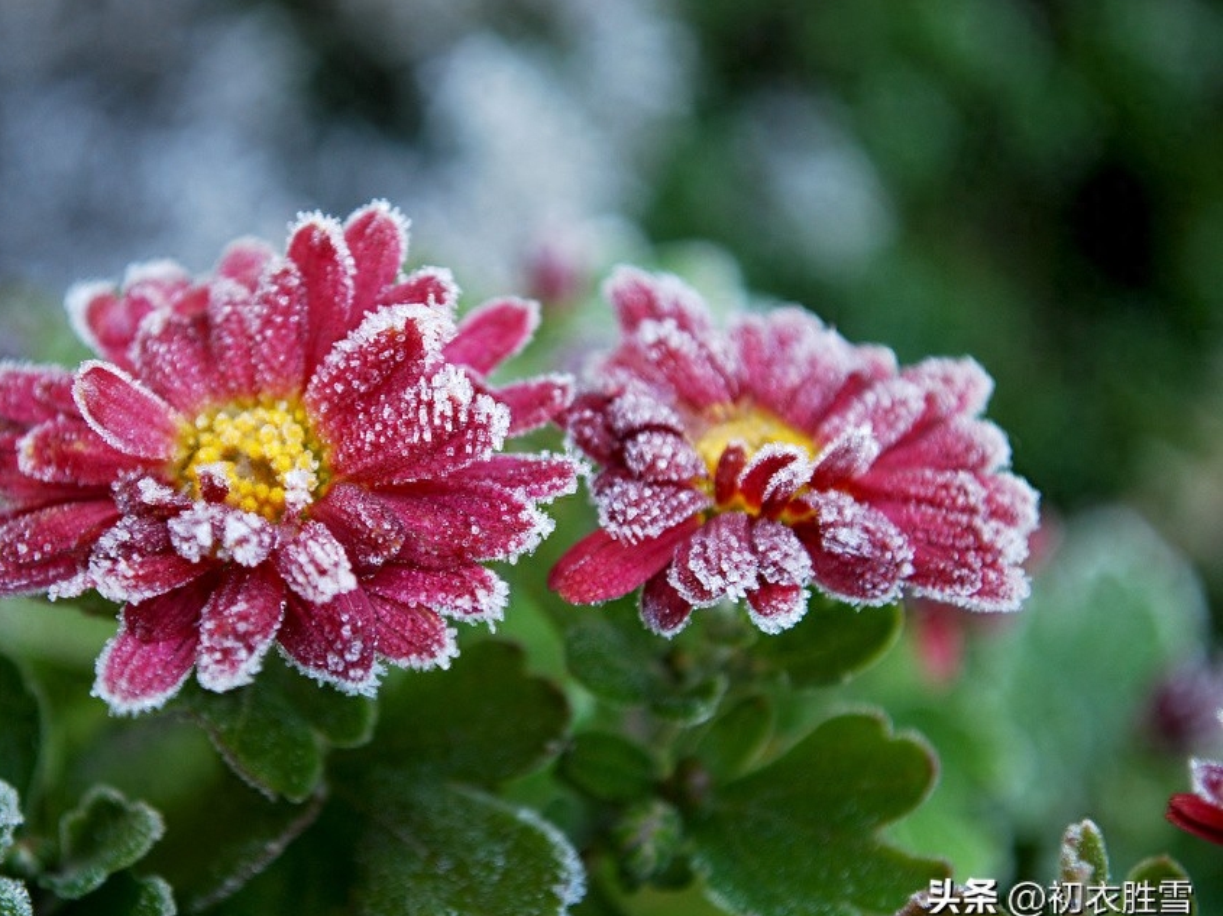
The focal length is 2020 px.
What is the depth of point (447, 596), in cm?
15.0
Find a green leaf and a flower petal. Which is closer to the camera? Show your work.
Green leaf: pixel (472, 718), depth ≈ 17.4 cm
Flower petal: pixel (36, 550), depth ≈ 15.3 cm
Compare the depths: 15.3 < 17.4
Answer: flower petal
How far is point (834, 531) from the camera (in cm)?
15.3
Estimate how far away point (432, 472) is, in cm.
15.4
